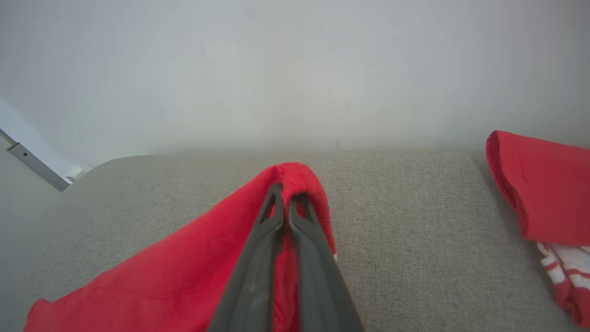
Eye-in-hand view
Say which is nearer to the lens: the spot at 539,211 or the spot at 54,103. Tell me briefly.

Going with the spot at 539,211.

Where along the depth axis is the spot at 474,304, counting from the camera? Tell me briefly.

153 mm, roughly.

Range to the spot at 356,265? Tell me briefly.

About 189 mm.

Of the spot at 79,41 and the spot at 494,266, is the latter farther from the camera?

no

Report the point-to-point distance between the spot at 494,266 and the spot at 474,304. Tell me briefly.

About 37 mm.

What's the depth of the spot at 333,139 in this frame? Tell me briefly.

Looks like 460 mm.

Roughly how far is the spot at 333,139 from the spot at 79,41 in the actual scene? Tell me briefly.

roughly 573 mm

